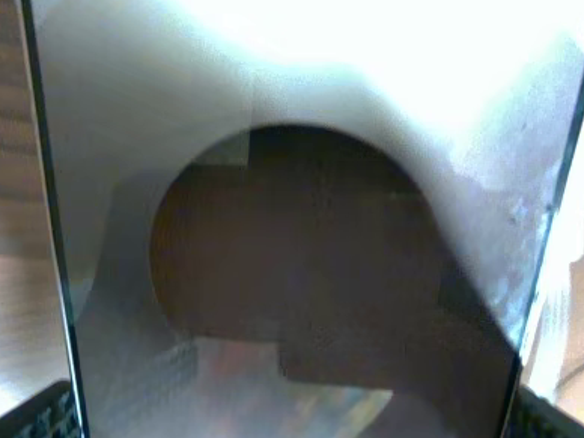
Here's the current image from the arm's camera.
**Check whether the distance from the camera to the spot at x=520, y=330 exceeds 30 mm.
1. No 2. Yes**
2

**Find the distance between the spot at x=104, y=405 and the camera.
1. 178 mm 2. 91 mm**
2

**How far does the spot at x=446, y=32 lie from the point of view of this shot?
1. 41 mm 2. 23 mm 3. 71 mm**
3

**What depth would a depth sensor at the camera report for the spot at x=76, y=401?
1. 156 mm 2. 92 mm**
2

